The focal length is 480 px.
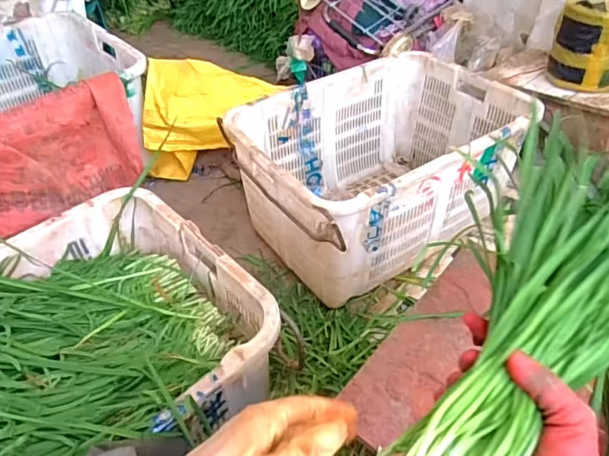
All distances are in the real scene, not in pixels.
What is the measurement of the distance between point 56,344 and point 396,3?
1632mm

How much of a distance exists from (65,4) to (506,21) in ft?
5.301

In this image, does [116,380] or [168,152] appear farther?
[168,152]

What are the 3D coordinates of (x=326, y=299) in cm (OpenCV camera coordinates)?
(5.1, 17.2, 115.3)

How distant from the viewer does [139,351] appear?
2.307ft

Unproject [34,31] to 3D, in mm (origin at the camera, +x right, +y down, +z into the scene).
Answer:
(-829, -603, 1478)

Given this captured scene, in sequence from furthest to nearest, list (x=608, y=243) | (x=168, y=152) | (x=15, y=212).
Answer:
(x=168, y=152)
(x=15, y=212)
(x=608, y=243)

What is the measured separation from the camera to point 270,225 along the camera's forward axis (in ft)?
3.913

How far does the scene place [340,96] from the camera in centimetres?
138.3

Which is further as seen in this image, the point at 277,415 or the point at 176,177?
the point at 176,177

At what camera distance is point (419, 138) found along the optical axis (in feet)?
5.316

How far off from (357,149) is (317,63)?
54.8 cm

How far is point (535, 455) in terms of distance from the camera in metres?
0.321

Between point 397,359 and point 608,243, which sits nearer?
point 608,243

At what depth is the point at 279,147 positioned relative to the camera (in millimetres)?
1338

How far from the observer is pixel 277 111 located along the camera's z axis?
126.8 cm

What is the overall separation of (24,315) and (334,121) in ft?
3.174

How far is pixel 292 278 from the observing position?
125.7 centimetres

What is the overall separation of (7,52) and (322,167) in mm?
985

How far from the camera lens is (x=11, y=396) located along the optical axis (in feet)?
1.979

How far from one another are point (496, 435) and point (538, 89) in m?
1.372

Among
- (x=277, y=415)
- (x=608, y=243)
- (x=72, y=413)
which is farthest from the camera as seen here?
(x=72, y=413)

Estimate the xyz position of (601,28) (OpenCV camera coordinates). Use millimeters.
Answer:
(790, -531, 1282)
